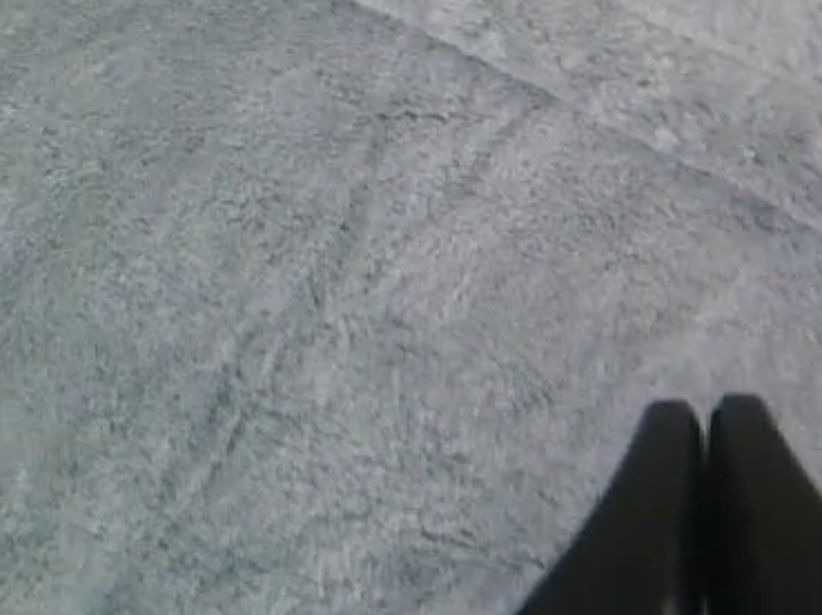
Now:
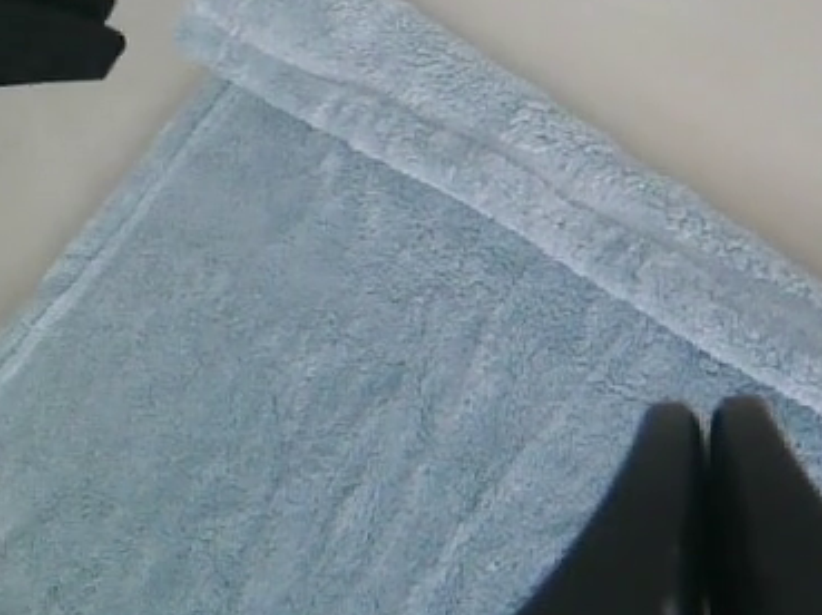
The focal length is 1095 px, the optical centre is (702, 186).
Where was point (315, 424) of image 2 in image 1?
out of view
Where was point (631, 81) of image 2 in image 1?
out of view
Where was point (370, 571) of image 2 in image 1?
out of view
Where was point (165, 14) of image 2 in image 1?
out of view
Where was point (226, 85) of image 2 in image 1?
out of view
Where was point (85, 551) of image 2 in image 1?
out of view
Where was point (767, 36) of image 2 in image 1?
out of view
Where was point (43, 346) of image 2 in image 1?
out of view
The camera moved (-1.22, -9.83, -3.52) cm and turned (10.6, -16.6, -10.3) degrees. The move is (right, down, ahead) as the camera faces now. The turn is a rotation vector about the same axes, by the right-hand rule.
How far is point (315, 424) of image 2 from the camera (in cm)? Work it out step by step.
In image 1: out of view, so can't triangulate
Depth ≈ 34.3 cm
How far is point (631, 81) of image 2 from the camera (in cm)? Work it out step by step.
In image 1: out of view, so can't triangulate
Depth ≈ 35.3 cm
